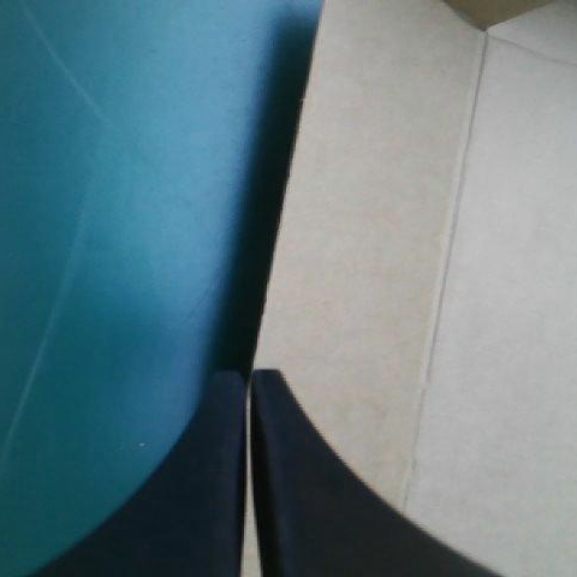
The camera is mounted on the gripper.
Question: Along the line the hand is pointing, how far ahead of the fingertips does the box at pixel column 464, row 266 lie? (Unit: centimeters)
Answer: 15.0 cm in the pointing direction.

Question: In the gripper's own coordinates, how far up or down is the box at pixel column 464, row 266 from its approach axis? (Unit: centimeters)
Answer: Move 2.7 cm down.

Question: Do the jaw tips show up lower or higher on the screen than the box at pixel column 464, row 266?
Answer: In the image, the jaw tips appear lower than the box at pixel column 464, row 266.

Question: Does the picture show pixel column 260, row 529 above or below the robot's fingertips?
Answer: In the picture, pixel column 260, row 529 is below the robot's fingertips.

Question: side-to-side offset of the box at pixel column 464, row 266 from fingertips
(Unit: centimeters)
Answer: Something like 10.0 cm to the right.

